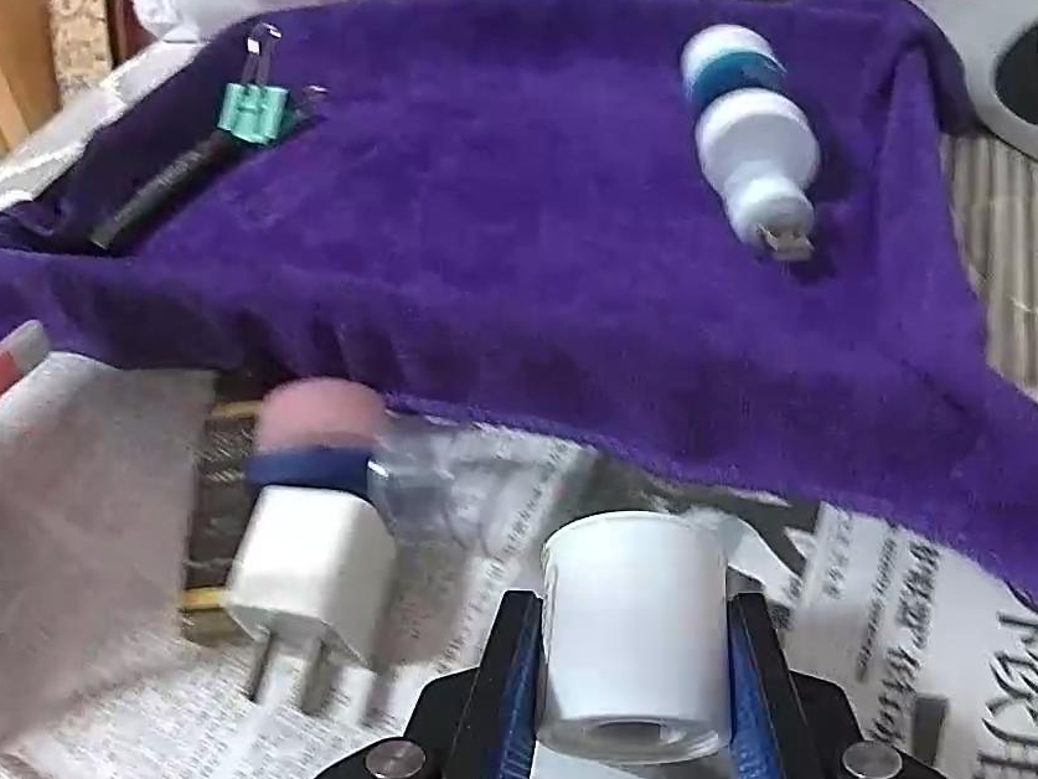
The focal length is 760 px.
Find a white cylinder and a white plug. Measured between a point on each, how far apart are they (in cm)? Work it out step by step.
White cylinder: at (634, 632), depth ≈ 10.2 cm
White plug: at (309, 569), depth ≈ 13.6 cm
Difference in the image plane ≈ 6.3 cm
Depth difference = 13.6 − 10.2 = 3.4 cm
Straight-line distance = √(difference in the image plane² + depth difference²) = √(6.3² + 3.4²) = 7.2 cm
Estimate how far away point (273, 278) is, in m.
0.173
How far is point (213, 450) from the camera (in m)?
0.174
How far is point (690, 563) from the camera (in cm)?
10.9
